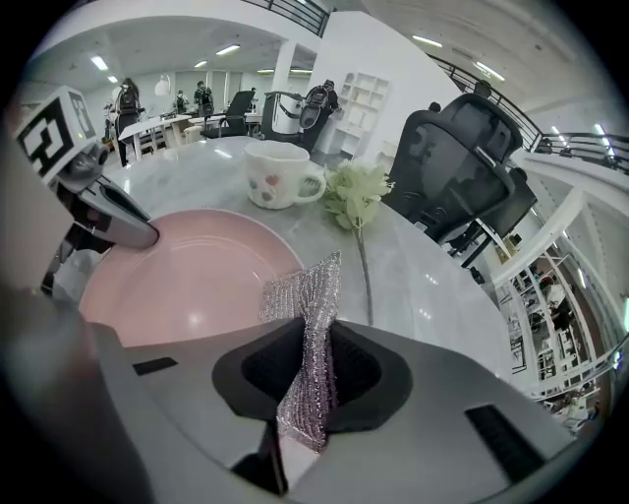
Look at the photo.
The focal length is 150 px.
Are the camera and the spot at (379,130) separated by more than 500 centimetres? Return a boolean. false
Tell me how far into the scene the plate at pixel (188,277) sits, measured from the camera. (Unit: cm) Tell me briefly. 13.2 centimetres, roughly.
Given 130 centimetres, is the spot at (375,149) nearer the camera than that? Return a boolean. false
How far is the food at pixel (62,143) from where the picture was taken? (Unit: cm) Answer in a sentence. I can't find the food in this picture.
